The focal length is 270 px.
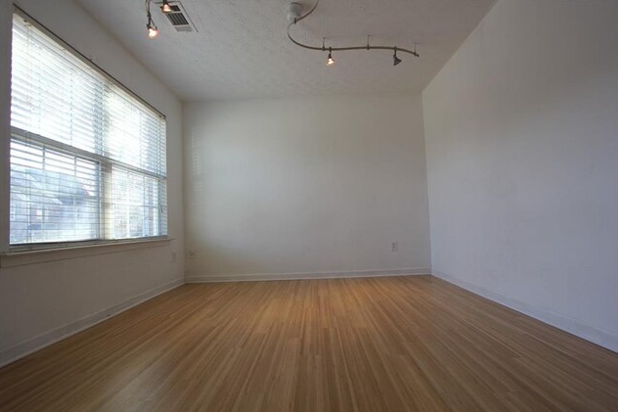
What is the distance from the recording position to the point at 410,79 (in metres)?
3.76

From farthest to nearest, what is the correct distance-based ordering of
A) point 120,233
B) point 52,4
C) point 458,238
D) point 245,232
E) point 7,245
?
point 245,232 > point 458,238 > point 120,233 > point 52,4 > point 7,245

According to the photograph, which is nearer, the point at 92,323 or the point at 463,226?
the point at 92,323

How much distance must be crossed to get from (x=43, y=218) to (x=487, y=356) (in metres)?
3.14

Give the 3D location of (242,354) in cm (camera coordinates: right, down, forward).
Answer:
(-43, 96, 173)

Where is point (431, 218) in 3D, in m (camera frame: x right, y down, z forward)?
(1.86, 0.19, 4.03)

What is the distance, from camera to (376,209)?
4.11 m

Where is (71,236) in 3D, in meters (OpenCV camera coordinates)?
(-1.93, 0.25, 2.18)

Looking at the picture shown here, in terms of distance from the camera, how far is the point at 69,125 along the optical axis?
2.19 metres

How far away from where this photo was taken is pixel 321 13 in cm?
247

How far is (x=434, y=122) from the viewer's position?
384cm

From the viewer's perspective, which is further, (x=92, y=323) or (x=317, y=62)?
(x=317, y=62)

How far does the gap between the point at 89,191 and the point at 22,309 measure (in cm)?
102

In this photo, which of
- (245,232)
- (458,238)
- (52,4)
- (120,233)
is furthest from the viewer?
(245,232)

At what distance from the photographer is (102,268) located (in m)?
2.44

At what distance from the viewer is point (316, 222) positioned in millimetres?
4097

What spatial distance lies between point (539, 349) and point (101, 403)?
2486 mm

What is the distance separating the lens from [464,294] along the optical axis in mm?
2967

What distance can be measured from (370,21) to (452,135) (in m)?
1.71

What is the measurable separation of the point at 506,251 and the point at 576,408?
1569mm

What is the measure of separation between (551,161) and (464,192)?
1.13 metres

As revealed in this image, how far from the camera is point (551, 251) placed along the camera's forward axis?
2.04 meters

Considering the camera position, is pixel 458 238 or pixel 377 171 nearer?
pixel 458 238
